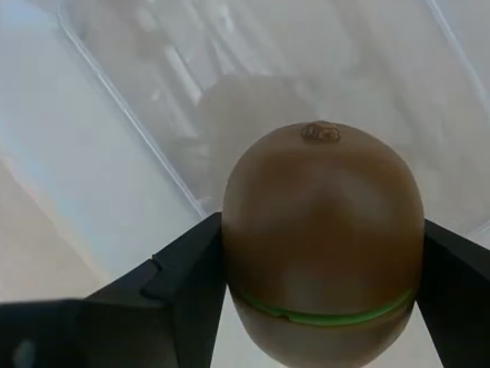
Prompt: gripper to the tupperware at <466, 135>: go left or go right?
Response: right

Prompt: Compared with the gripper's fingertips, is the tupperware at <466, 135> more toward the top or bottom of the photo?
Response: top

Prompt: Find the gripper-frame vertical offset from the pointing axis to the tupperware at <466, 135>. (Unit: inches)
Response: 0.8 inches up

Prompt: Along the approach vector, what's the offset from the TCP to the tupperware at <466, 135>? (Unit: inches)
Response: 1.6 inches

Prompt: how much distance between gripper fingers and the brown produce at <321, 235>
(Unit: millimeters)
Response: 33 millimeters

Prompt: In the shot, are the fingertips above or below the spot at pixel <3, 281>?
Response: above

